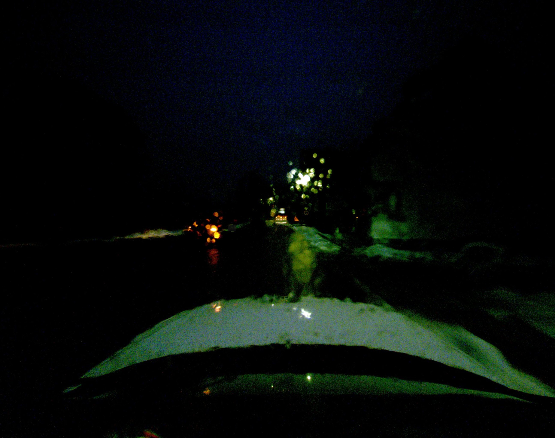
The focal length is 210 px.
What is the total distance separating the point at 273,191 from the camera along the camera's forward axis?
38.3m

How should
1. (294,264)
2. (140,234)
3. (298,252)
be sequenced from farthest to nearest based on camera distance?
1. (140,234)
2. (298,252)
3. (294,264)

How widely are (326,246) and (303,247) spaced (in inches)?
53.2

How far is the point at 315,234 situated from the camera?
1689 centimetres

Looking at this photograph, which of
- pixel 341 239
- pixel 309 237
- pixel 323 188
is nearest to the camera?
pixel 341 239

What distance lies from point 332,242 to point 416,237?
4075mm

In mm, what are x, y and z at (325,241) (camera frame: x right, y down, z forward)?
(2470, 1330, 11535)

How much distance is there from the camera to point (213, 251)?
32.2 ft

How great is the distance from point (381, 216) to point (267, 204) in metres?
29.5

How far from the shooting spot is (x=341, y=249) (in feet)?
32.1

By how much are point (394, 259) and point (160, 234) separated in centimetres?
2289

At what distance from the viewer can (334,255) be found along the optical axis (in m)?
8.33

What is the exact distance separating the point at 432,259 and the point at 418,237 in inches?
87.5

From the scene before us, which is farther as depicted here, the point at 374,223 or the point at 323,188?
the point at 323,188

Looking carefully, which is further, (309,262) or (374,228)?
(374,228)

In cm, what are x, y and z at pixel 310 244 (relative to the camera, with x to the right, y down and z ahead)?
(160, 150, 1155)

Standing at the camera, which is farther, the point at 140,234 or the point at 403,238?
the point at 140,234

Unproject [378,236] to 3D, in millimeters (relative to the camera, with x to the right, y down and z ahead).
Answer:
(4697, 882, 10081)

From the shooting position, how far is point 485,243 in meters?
9.56

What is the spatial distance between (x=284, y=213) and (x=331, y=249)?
96.1 feet

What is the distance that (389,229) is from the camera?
10.0m

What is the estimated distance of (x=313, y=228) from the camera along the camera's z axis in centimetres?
2267

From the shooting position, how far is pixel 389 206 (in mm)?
10090
